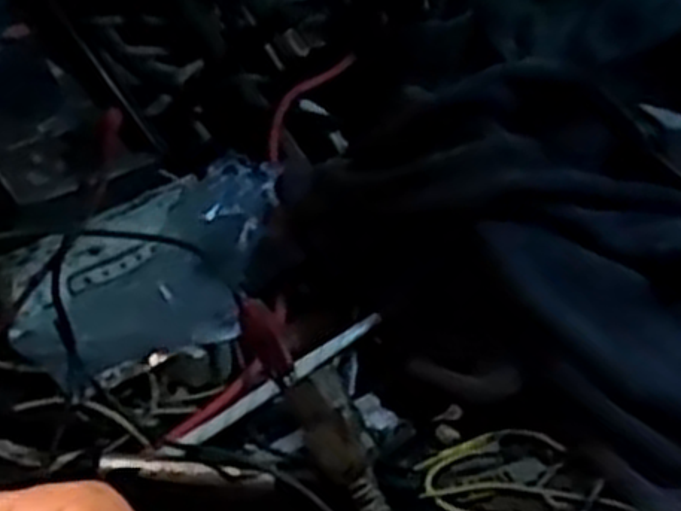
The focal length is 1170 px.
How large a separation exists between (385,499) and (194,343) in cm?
13.3

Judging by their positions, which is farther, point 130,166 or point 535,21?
point 535,21

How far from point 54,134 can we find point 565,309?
288 millimetres

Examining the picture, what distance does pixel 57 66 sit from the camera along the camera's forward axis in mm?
660

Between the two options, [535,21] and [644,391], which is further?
[535,21]

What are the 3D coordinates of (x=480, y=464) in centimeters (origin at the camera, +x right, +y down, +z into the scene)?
(6.3, 9.3, 52.8)

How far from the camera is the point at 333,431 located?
47.8 cm

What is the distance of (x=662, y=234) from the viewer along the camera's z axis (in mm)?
559

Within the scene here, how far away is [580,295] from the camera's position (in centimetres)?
53.9

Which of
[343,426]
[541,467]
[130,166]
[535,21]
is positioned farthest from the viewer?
[535,21]

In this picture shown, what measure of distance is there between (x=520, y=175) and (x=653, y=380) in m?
0.116

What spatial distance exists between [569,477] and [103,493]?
0.868 feet

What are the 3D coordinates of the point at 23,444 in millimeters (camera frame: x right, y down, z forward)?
(-140, 83, 534)

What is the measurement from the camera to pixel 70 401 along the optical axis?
0.536 metres

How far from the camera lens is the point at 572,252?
1.795ft

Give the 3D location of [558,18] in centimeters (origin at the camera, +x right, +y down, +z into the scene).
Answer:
(15.2, -16.5, 80.5)

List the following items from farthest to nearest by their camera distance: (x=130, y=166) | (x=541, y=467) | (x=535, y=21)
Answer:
1. (x=535, y=21)
2. (x=130, y=166)
3. (x=541, y=467)

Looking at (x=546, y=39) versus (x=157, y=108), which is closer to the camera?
(x=157, y=108)

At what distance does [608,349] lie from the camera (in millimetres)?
529

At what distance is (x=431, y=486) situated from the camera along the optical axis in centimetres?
51.6

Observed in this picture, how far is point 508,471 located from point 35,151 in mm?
296

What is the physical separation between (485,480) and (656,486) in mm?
74

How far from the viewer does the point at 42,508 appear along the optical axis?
305 mm
